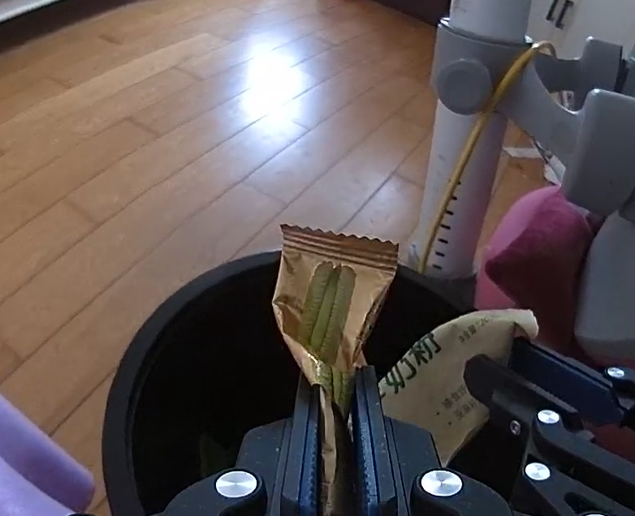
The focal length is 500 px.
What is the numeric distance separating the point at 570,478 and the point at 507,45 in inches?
15.41

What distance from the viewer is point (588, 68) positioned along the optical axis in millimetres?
460

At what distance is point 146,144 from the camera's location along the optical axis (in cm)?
112.0

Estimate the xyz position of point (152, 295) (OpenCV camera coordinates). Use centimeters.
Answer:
(-28.4, 6.4, 83.1)

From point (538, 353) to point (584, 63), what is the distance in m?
0.43

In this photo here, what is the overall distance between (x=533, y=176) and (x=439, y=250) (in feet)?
3.36

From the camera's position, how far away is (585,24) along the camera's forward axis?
163.3cm

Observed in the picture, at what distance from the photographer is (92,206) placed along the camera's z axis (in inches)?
37.21

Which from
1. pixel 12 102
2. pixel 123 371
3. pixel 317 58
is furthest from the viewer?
pixel 317 58

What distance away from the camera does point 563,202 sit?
0.49 m

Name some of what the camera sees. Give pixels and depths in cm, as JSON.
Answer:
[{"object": "gold snack wrapper", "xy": [330, 297], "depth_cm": 12.2}, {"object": "round black trash bin", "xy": [166, 320], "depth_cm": 28.4}]

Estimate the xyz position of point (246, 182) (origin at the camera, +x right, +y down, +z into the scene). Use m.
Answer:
(-0.156, -0.165, 1.090)

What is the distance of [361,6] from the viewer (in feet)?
7.12

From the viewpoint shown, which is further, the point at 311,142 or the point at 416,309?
the point at 311,142

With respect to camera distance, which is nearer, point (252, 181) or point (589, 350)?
point (589, 350)

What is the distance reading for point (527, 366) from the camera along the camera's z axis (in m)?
0.18

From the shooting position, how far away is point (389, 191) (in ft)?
3.86

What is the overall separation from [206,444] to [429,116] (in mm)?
1316
